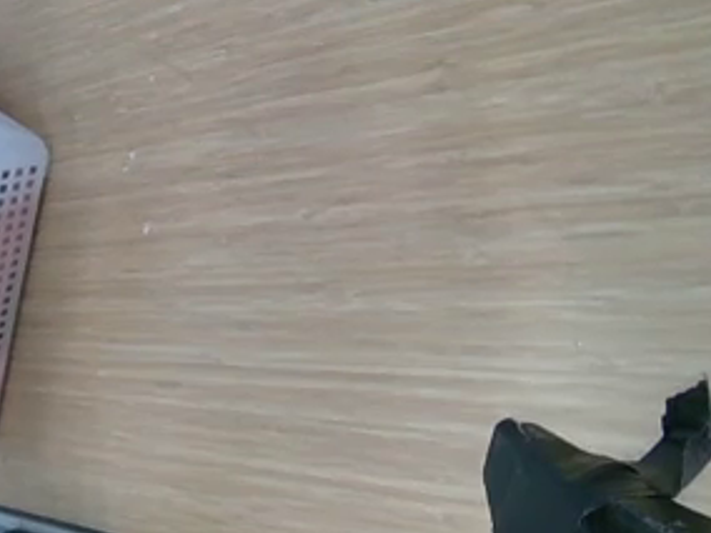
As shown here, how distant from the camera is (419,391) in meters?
0.516

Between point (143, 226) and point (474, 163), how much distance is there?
24.6 cm

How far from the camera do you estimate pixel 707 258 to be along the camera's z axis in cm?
42.6

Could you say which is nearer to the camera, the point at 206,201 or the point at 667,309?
the point at 667,309

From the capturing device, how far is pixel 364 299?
0.532 metres

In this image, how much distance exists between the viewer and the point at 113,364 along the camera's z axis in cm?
66.6

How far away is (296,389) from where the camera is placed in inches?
22.36

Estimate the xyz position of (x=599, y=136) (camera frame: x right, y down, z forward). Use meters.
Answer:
(0.105, -0.057, 0.448)

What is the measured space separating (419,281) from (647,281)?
0.116 m

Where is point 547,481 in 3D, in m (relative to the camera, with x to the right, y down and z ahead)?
(0.023, 0.027, 0.124)

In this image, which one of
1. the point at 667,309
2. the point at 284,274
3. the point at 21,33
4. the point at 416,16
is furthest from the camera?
the point at 21,33

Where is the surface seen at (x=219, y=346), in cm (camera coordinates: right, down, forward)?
(-8.5, 5.0, 60.2)

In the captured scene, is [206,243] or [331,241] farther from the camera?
[206,243]

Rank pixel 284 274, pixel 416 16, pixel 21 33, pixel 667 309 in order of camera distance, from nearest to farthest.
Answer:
1. pixel 667 309
2. pixel 416 16
3. pixel 284 274
4. pixel 21 33

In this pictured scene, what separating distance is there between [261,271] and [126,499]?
0.215 meters

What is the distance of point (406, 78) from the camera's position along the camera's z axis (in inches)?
19.89

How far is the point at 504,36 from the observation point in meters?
0.471

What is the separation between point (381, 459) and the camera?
53.5 centimetres

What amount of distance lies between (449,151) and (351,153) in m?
0.060

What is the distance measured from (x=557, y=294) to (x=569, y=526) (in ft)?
1.177

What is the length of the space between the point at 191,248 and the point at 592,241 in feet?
0.850

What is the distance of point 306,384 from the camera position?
562 mm

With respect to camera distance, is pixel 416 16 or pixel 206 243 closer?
pixel 416 16
